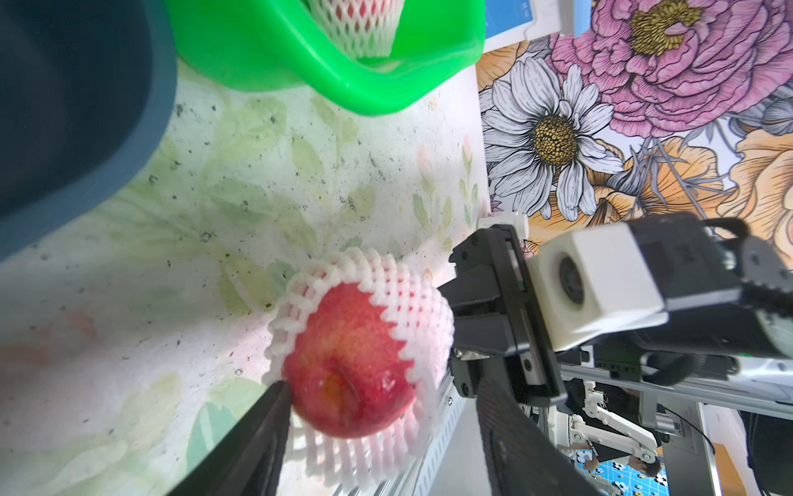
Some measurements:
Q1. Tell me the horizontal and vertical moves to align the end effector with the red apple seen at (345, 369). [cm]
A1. left 1.5, then up 0.7

